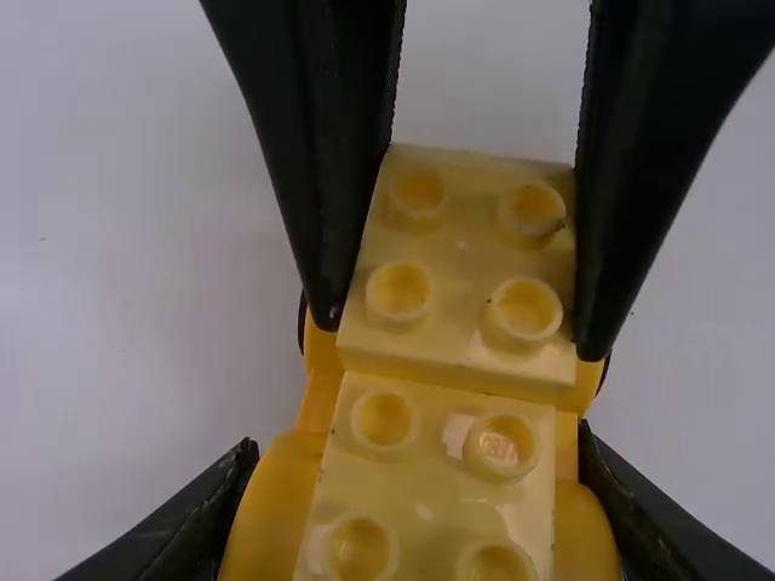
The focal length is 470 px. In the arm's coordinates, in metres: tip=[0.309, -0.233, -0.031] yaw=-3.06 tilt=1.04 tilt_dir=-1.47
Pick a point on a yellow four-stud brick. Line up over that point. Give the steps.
Yellow four-stud brick: pixel (461, 272)
Where the gripper would land: (400, 466)
Offset right in the image ~ 0.010 m
Offset up in the image ~ 0.017 m
Image right, in the arm's axes = (cos(yaw), sin(yaw)) = (cos(-3.06), sin(-3.06)) = (-0.997, -0.082)
Image up, in the arm's axes = (-sin(yaw), cos(yaw)) = (0.082, -0.997)
Move = offset right * image right + offset up * image up = 0.010 * (-0.997, -0.082) + 0.017 * (0.082, -0.997) = (-0.009, -0.018) m
New position = tip + move = (0.309, -0.233) + (-0.009, -0.018) = (0.300, -0.251) m
Distance to move = sqrt((-0.009)**2 + (-0.018)**2) = 0.02012 m
Lined up before moving (within 0.02 m)? 0.02012 >= 0.02, so no
